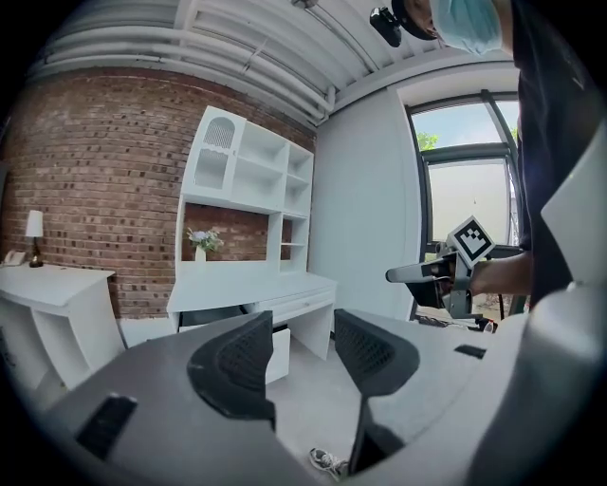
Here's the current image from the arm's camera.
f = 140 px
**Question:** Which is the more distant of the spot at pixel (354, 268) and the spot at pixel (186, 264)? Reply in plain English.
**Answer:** That would be the spot at pixel (354, 268).

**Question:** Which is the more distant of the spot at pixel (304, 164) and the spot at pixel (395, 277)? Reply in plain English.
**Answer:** That would be the spot at pixel (304, 164).

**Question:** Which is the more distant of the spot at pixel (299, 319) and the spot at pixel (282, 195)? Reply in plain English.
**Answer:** That would be the spot at pixel (299, 319).

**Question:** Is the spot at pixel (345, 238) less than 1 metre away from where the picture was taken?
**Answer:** No

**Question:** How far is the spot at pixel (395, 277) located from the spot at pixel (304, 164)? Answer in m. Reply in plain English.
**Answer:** It's about 1.43 metres.

